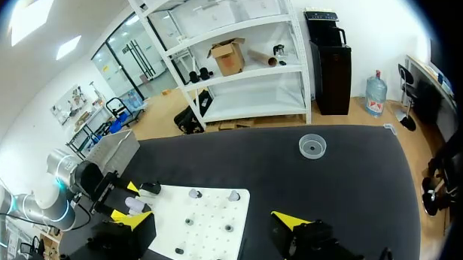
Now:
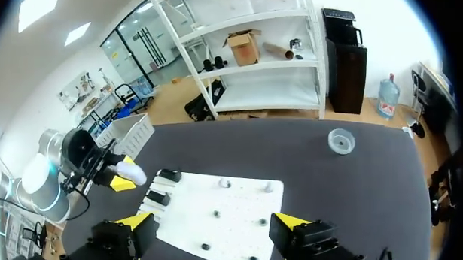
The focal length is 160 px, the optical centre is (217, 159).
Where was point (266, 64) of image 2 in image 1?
[251, 72]
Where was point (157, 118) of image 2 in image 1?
[147, 131]
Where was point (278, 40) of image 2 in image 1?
[262, 47]
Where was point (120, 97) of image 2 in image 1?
[112, 110]
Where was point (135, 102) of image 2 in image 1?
[126, 115]
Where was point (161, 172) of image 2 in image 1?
[143, 185]
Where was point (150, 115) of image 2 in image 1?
[139, 129]
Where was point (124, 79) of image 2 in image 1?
[115, 92]
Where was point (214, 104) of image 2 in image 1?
[202, 115]
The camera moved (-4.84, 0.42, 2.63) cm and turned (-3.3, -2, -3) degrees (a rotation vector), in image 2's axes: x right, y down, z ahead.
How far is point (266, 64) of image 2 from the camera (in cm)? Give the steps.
Match in image 1: (251, 72)
Lens distortion: too large to triangulate
Depth ≈ 102.9 cm
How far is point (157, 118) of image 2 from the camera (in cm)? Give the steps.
Match in image 1: (147, 131)
Lens distortion: too large to triangulate
Depth ≈ 246.2 cm
